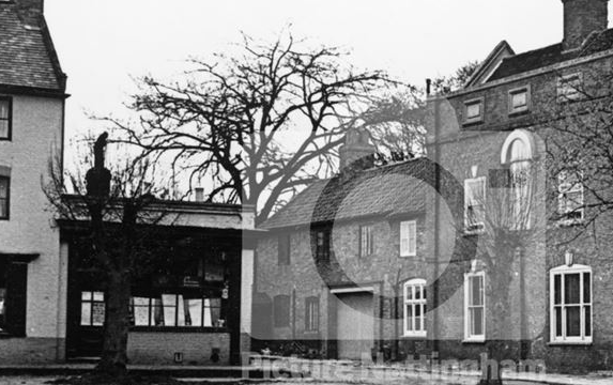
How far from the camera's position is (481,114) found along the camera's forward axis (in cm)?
3669

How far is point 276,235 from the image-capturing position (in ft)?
165

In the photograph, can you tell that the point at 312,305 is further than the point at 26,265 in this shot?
Yes

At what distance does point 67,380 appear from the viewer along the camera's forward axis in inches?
1038

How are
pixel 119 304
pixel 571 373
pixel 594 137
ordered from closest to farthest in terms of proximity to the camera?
1. pixel 594 137
2. pixel 119 304
3. pixel 571 373

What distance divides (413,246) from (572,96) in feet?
33.4

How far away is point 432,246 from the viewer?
38.6 metres

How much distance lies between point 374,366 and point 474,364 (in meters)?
3.65

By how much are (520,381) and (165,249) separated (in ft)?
33.0

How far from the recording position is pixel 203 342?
113ft

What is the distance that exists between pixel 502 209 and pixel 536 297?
6.84 m

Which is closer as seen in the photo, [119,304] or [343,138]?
[119,304]

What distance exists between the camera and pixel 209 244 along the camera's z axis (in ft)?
115

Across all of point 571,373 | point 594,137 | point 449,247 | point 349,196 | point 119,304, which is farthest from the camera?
point 349,196

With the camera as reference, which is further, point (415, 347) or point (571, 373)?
point (415, 347)

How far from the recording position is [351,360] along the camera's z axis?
1630 inches

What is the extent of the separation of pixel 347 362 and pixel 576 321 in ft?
34.4

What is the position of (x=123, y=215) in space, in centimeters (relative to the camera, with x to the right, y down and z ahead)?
(-430, 55, 2722)

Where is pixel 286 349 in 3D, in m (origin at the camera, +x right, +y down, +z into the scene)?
(-0.85, 6.50, 47.19)

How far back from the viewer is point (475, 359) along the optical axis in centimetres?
3544

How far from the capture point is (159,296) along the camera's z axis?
34428 mm

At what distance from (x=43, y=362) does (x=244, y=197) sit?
13.8 m

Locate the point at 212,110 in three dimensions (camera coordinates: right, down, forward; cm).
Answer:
(-341, -297, 4198)
